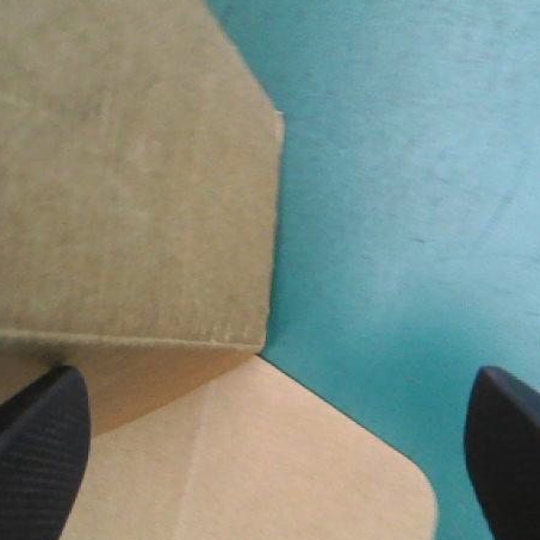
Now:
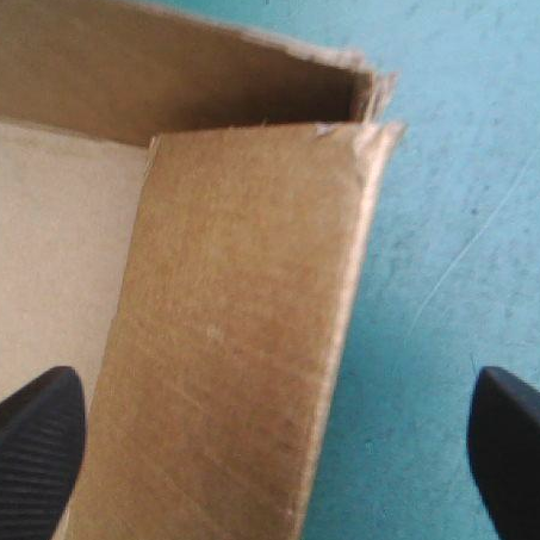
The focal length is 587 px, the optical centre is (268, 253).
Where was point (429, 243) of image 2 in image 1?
out of view
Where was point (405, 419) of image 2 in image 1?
[380, 133]
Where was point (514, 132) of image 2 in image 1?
out of view
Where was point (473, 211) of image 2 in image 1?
out of view
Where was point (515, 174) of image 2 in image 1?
out of view
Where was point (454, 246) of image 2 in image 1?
out of view
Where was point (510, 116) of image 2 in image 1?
out of view
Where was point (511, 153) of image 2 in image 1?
out of view
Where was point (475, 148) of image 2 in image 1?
out of view
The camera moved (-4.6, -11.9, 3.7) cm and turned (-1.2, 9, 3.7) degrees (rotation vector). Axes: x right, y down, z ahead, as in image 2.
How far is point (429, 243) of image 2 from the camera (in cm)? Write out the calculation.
Match in image 1: out of view, so can't triangulate
Depth ≈ 21.9 cm
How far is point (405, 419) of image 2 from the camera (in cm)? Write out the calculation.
Match in image 1: (380, 133)
Lens distortion: small
Without the rotation = (380, 133) rotated by (1.2, -9, -3.7) degrees = (279, 118)
Parallax in y = 118 - 419 = -301 px
Pixels from centre = 118 - 253 = -135 px
Depth = (focal length · move down - pixels from centre · move ahead) / parallax = (587 · (-11.9) - (-135) · 3.7) / (-301) = (-6985.3 - (-499.5)) / (-301) = -6485.8 / (-301) = 21.5 cm
